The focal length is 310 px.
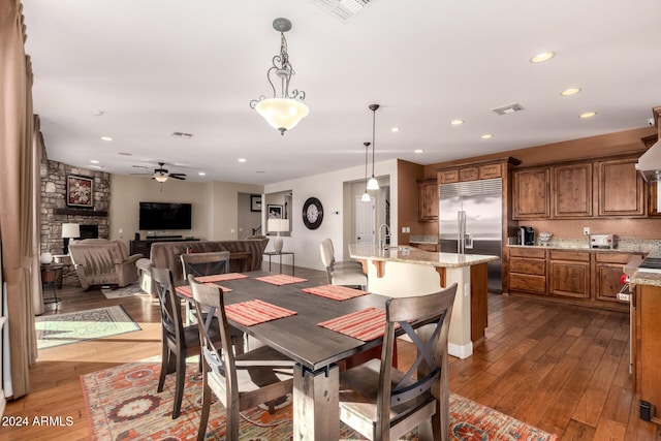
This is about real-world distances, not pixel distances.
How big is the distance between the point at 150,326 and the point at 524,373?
392 centimetres

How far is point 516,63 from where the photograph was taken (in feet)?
8.70

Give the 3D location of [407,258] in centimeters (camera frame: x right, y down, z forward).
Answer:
(77, 38, 305)

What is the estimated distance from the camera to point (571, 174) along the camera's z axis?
16.0 ft

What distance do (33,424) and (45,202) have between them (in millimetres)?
7015

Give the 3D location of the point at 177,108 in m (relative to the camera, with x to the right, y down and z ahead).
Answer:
(-1.88, -1.37, 3.74)

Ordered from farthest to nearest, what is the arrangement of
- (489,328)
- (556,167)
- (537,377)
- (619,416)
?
1. (556,167)
2. (489,328)
3. (537,377)
4. (619,416)

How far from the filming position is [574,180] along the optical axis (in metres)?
4.84

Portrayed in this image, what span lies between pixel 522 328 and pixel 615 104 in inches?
111

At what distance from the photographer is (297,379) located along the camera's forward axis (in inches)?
47.8

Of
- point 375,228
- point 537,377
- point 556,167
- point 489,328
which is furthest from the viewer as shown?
point 375,228

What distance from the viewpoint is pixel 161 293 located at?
203 centimetres

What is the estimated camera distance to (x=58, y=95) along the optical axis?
3.33 m

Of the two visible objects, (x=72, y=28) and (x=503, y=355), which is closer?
(x=72, y=28)

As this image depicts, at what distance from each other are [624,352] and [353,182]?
578 centimetres

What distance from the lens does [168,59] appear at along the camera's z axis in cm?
261

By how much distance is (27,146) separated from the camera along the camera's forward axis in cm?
231

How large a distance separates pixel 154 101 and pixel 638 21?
4.36 meters

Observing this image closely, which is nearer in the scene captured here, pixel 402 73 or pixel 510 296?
pixel 402 73

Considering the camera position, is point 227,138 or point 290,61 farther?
point 227,138

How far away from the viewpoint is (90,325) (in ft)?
12.0

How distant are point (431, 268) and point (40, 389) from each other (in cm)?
341

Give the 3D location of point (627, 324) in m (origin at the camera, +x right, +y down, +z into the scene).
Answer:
(3.61, 1.27, 3.71)
